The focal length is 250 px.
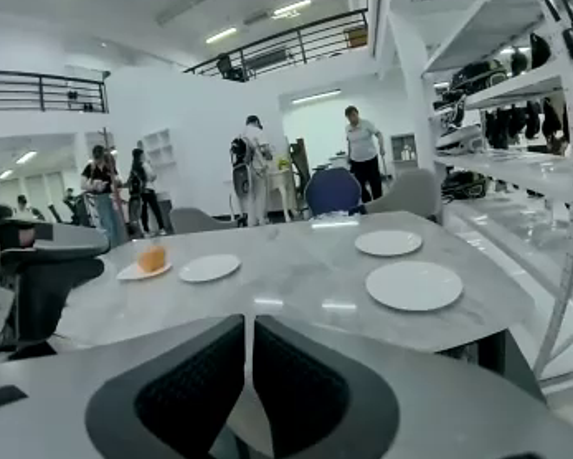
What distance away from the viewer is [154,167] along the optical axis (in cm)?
435.1

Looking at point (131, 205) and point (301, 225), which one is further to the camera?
point (131, 205)

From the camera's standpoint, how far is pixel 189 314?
41.7 centimetres

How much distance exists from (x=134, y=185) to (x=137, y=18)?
17.373 feet

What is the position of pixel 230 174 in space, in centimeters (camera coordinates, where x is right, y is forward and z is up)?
(-95.7, 410.5, 94.1)

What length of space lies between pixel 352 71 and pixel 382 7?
2312 mm

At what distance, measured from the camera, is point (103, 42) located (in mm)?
4159

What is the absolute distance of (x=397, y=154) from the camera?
562.4 cm

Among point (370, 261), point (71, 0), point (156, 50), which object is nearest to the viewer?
point (370, 261)

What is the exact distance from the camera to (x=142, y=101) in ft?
13.31

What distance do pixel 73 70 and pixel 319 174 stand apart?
6.17 metres

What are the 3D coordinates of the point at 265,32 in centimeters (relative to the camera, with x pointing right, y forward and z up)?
(-46.0, 582.9, 565.9)

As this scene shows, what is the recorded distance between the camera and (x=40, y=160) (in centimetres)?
396.8

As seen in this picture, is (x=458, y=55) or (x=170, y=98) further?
(x=170, y=98)

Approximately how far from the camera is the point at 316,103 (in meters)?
5.62

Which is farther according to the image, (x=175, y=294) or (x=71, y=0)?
(x=71, y=0)

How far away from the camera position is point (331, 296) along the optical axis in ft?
1.41

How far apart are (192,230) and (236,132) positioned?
290.7cm

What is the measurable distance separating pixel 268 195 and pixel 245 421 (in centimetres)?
349.0

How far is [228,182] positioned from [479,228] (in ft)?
11.78

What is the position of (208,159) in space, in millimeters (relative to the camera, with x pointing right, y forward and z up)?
(-1357, 4101, 1224)

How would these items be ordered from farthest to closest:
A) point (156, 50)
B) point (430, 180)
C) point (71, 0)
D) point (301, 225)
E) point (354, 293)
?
point (156, 50), point (71, 0), point (430, 180), point (301, 225), point (354, 293)

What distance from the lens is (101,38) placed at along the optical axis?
3.95m
